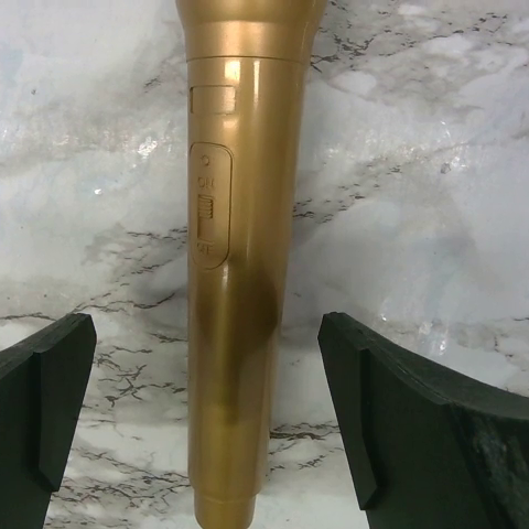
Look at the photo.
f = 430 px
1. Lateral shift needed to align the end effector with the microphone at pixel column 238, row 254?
Right 0.010 m.
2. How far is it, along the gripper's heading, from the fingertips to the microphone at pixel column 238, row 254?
0.005 m.
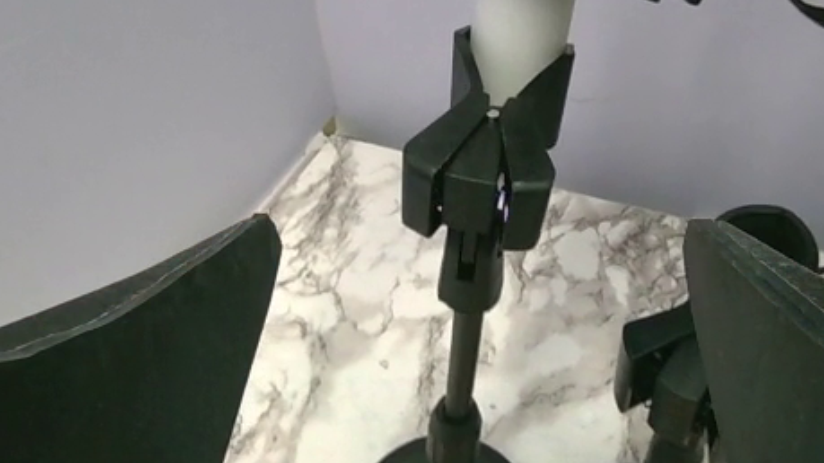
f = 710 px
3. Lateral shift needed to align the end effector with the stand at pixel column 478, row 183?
Left 0.004 m.
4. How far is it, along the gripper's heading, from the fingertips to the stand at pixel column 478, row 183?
0.037 m.
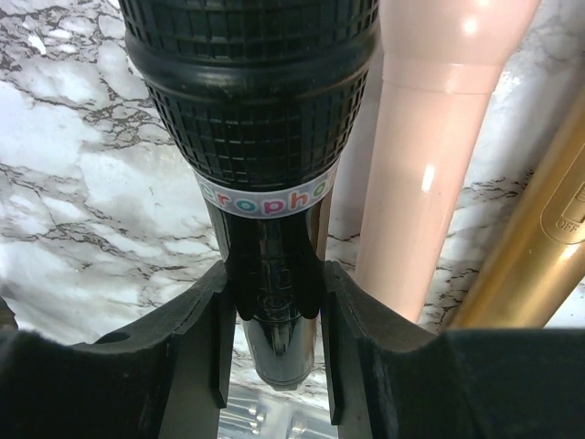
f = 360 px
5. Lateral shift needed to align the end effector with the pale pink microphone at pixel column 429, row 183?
Right 0.052 m.
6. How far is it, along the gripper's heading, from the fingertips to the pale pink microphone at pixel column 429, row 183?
0.008 m.
